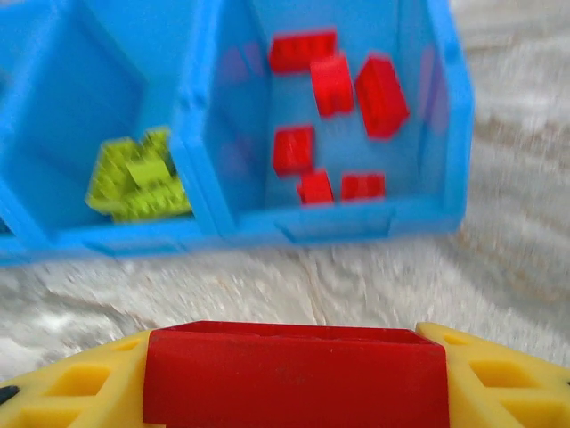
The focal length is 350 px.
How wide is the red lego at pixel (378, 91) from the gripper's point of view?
It measures about 0.034 m.
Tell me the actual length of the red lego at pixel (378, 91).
My estimate is 0.068 m.
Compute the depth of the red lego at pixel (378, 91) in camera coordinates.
It's 0.277 m away.
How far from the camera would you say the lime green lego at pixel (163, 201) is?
It's roughly 0.291 m from the lens.
